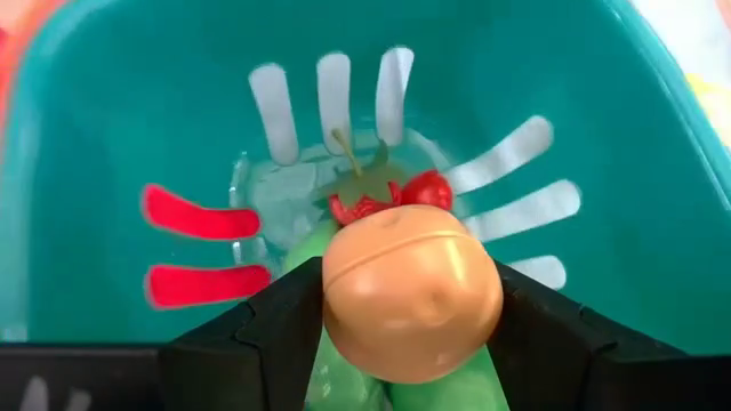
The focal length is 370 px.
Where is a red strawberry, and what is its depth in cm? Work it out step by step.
Position in the image: (427, 190)
Opposite edges: (406, 185), (451, 192)
Span in pixels = sqrt((451 - 406)^2 + (192 - 185)^2) = 46 px
True span: about 2.0 cm
Distance = focal length * true span / span in pixels = 370 * 2.0 / 46 = 16.1 cm
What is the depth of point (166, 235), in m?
0.117
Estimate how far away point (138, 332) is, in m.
0.094
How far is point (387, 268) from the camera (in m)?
0.072
